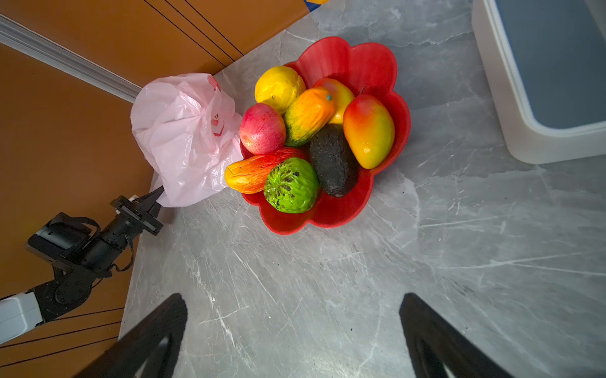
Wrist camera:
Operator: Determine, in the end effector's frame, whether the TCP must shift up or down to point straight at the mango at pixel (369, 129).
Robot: up
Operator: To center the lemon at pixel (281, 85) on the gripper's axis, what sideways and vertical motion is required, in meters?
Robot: 0.016 meters left; 0.068 meters up
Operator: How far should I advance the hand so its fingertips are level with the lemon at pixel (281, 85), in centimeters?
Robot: about 24.8 centimeters
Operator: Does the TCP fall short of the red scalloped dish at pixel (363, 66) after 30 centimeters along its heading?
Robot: no
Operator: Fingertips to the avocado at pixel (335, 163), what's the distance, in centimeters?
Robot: about 17.3 centimeters
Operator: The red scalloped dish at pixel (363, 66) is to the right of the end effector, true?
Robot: yes
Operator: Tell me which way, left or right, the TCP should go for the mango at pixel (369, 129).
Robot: right
